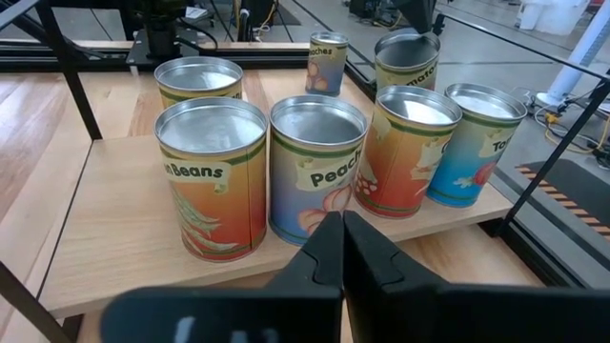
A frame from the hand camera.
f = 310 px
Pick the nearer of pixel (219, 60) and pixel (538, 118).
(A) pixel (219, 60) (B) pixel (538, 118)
(A)
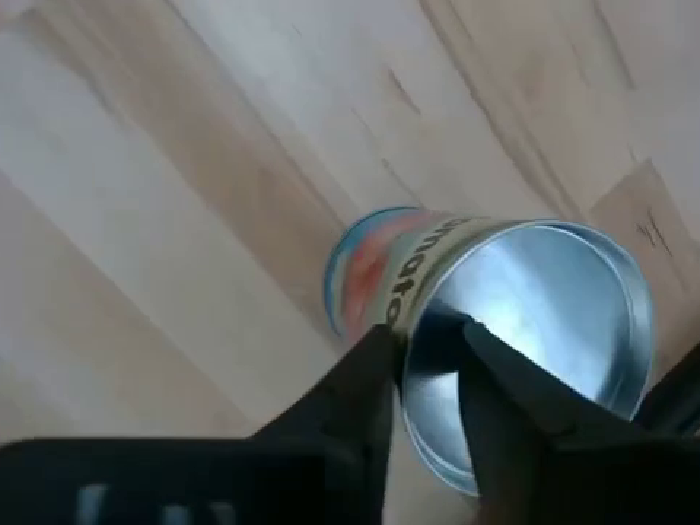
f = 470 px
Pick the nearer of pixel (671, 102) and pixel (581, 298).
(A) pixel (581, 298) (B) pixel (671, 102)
(A)
